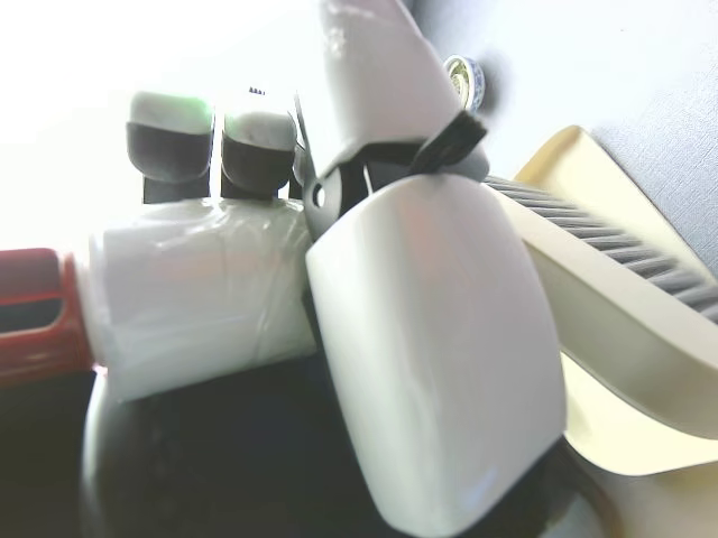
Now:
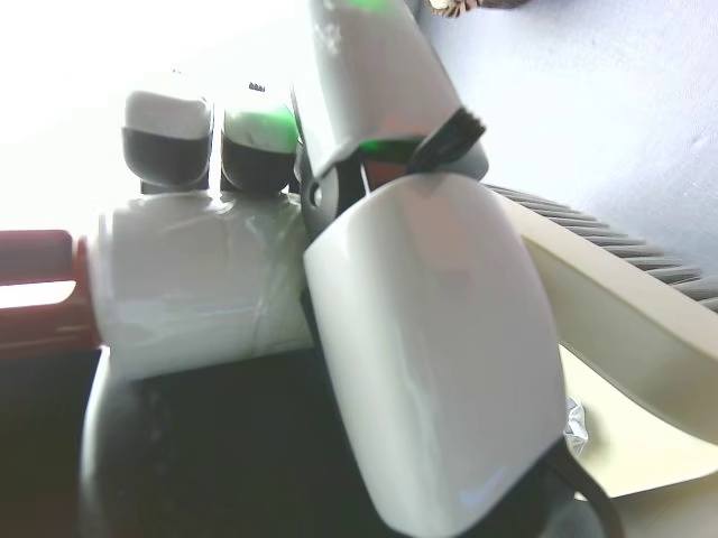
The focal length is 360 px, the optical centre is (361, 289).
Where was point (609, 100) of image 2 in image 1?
out of view
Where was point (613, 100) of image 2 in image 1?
out of view
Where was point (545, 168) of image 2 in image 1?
[594, 69]
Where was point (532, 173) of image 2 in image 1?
[576, 77]
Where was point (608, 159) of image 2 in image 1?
[683, 43]
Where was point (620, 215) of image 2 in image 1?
[698, 120]
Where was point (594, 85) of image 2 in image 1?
out of view
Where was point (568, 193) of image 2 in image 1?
[624, 98]
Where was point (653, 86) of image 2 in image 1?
out of view
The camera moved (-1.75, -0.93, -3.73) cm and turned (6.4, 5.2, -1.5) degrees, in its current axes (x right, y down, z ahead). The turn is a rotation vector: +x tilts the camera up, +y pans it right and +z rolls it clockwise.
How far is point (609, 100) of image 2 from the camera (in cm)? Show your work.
Match in image 1: out of view, so can't triangulate
Estimated depth ≈ 19.3 cm
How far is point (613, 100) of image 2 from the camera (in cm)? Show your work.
Match in image 1: out of view, so can't triangulate
Estimated depth ≈ 19.2 cm
